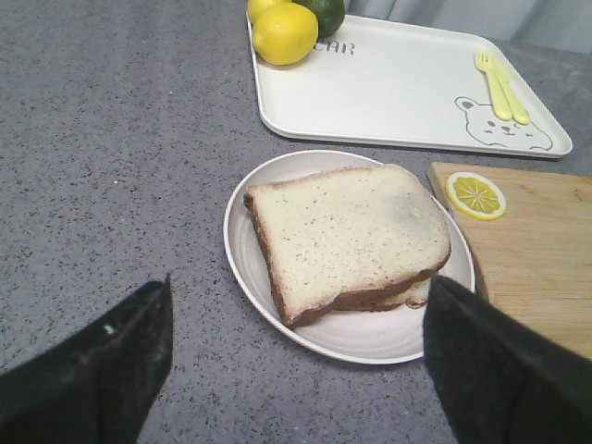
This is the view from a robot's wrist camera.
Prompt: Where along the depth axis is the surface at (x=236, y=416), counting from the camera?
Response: 27.3cm

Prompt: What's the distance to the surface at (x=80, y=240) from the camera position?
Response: 32.8cm

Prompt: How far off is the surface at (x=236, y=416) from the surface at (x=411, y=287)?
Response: 15.4cm

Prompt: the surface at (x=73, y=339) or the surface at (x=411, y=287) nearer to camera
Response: The surface at (x=73, y=339)

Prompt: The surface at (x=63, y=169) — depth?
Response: 36.8cm

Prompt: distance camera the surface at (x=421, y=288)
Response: 34.5cm

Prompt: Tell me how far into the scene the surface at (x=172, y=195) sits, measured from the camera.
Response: 37.4cm

